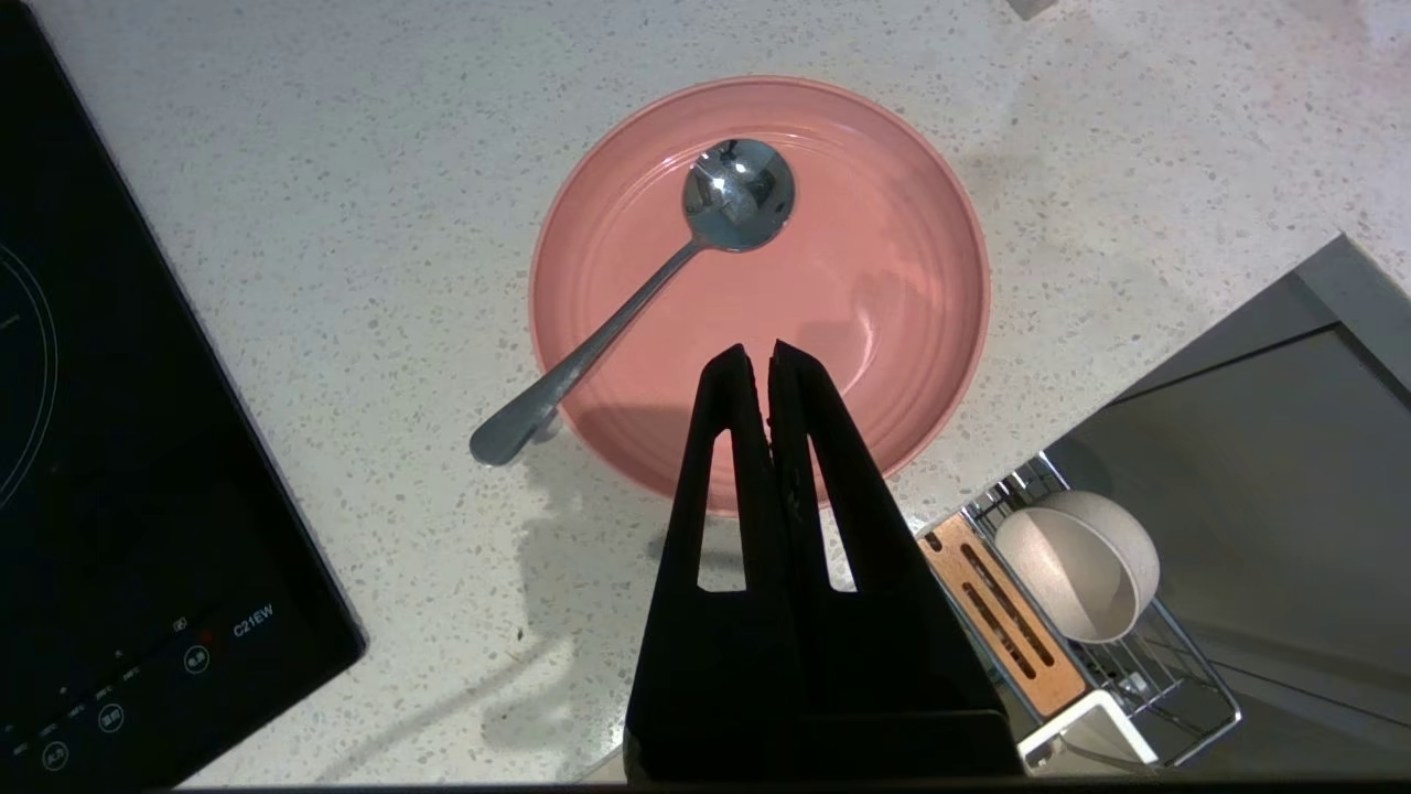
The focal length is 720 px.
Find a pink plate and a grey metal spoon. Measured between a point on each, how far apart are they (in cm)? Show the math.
Pink plate: at (848, 231), depth ≈ 32.9 cm
Grey metal spoon: at (628, 318), depth ≈ 33.2 cm
Difference in the image plane ≈ 10.8 cm
Depth difference = 33.2 − 32.9 = 0.3 cm
Straight-line distance = √(difference in the image plane² + depth difference²) = √(10.8² + 0.3²) = 10.8 cm
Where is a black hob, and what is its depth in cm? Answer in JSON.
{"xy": [109, 440], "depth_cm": 36.8}
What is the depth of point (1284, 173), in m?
0.309
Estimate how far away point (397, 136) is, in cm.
38.6
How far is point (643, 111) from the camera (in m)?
0.323
